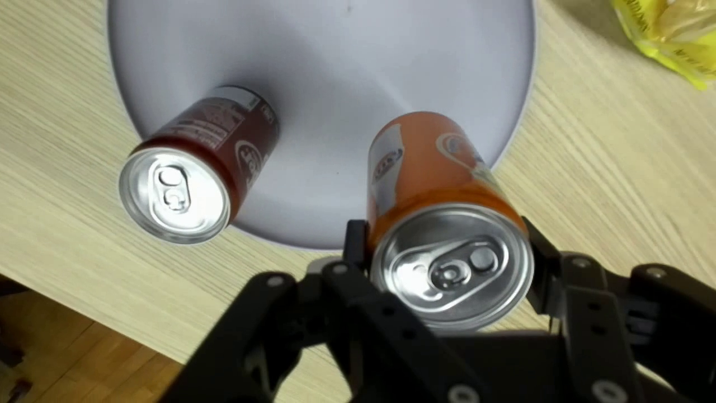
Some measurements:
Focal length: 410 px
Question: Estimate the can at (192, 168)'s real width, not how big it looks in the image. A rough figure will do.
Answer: 5 centimetres.

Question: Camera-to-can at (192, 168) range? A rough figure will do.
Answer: 19 centimetres.

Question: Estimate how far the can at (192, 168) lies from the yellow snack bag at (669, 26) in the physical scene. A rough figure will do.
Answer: 26 centimetres.

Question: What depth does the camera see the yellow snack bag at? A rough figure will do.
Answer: 22 centimetres.

